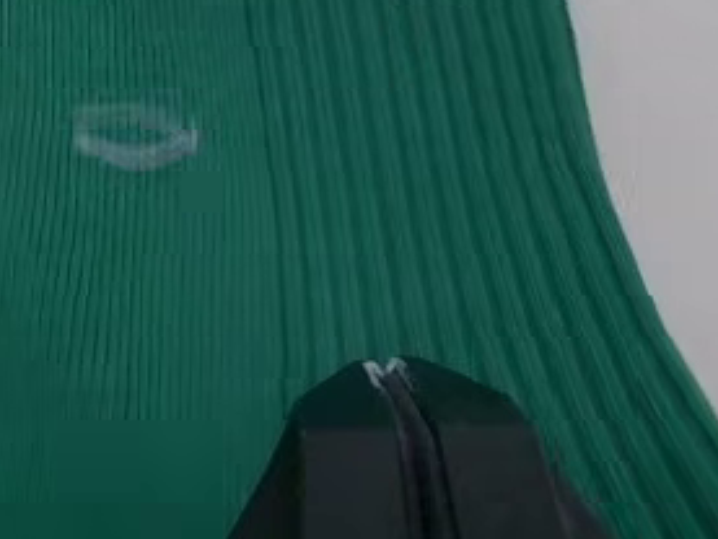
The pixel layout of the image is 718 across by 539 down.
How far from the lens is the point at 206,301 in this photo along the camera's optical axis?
10.8 cm

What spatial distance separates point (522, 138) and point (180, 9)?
0.149ft

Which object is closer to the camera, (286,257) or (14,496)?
(14,496)

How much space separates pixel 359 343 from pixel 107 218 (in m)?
0.03

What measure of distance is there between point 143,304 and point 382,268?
0.085 ft

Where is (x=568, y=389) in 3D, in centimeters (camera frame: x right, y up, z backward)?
(2.0, -1.2, -10.0)

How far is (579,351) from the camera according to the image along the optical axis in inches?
4.03

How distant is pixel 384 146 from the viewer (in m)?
0.12

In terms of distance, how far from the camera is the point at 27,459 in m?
0.09

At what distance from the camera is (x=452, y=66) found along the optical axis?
0.396 feet

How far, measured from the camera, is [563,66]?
124 millimetres

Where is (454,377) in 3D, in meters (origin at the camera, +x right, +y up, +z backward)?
(0.008, -0.009, -0.087)

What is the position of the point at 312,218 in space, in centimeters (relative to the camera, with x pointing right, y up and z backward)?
(-0.5, 0.5, -11.4)

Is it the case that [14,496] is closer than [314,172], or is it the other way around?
[14,496]

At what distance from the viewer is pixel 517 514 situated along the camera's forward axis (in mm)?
67

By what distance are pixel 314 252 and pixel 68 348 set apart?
0.03 m

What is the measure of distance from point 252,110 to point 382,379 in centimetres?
4.5

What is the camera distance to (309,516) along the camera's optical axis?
67 mm

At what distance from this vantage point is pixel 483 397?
0.267ft
